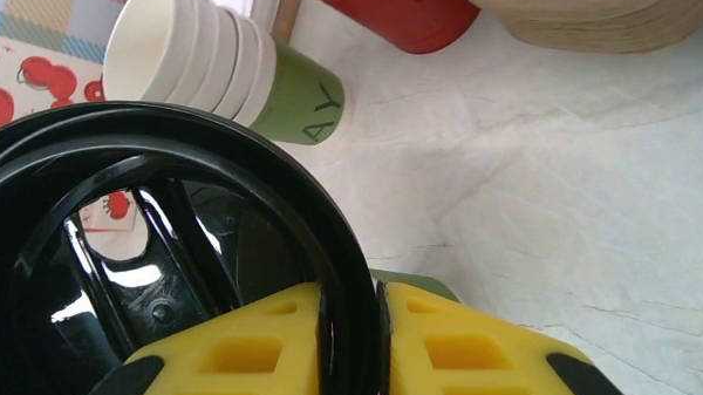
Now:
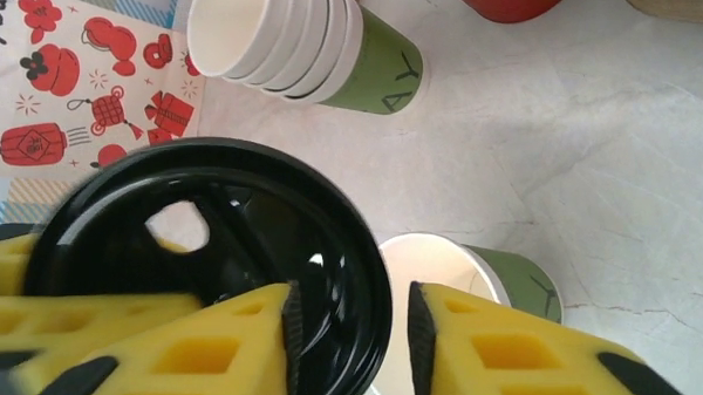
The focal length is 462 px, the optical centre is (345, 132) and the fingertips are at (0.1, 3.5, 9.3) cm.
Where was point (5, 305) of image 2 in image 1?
out of view
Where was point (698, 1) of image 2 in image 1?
[555, 29]
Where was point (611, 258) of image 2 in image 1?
[514, 276]
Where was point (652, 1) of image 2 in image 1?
[522, 31]
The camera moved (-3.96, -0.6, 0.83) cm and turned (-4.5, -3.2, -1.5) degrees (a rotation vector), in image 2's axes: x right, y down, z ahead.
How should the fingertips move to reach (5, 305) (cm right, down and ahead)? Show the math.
In image 1: out of view, so can't triangulate
Estimated depth ≈ 10.4 cm
Right of the camera = (x - centre x) * depth / focal length = (5 - 345) * 10.4 / 462 = -7.7 cm
Down from the camera = (y - centre y) * depth / focal length = (305 - 132) * 10.4 / 462 = 3.9 cm
Offset = (right, down, depth) - fingertips = (-7.7, 3.9, 10.4) - (0.1, 3.5, 9.3) = (-7.8, 0.4, 1.1) cm
Between the fingers? no
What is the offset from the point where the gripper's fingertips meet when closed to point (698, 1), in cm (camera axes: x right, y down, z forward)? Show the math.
In image 1: (555, 29)
Lens distortion: small
Corrected for the turn = (555, 29) rotated by (4.5, 3.2, 1.5) degrees = (595, -7)
Disparity in x = 595 - 698 = -103 px
Pixels from centre = 595 - 345 = 250 px
Depth = (focal length * move right - pixels from centre * move ahead) / disparity = (462 * (-3.96) - 250 * 0.83) / (-103) = (-1829.52 - 207.5) / (-103) = -2037.02 / (-103) = 19.8 cm
Right of the camera ≈ 15.3 cm
Down from the camera ≈ -5.7 cm
Offset = (right, down, depth) - fingertips = (15.3, -5.7, 19.8) - (0.1, 3.5, 9.3) = (15.2, -9.2, 10.5) cm
Between the fingers? no
